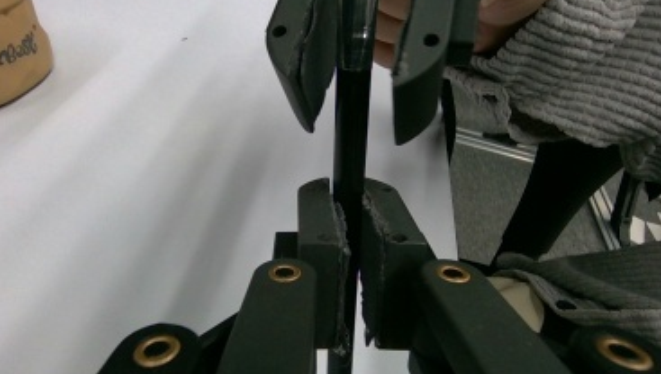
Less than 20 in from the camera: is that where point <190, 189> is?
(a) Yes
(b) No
(a)
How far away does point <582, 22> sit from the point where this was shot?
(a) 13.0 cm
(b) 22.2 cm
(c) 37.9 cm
(b)
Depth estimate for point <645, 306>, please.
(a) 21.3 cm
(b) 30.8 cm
(b)
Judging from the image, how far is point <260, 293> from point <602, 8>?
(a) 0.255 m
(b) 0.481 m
(a)
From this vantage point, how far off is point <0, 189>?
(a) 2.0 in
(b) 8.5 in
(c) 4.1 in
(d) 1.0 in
(b)
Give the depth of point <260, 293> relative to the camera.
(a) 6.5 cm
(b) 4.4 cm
(a)
